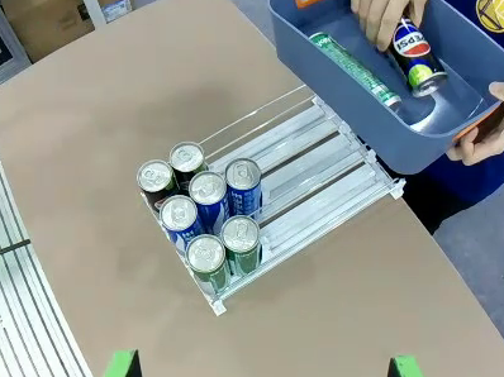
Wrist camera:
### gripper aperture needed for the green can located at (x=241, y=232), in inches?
About 1.8 inches.

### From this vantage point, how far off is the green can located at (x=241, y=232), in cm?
It's 59.8 centimetres away.

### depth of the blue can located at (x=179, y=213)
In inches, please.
About 23.9 inches from the camera.

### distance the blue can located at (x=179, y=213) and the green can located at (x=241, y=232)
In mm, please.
approx 88 millimetres

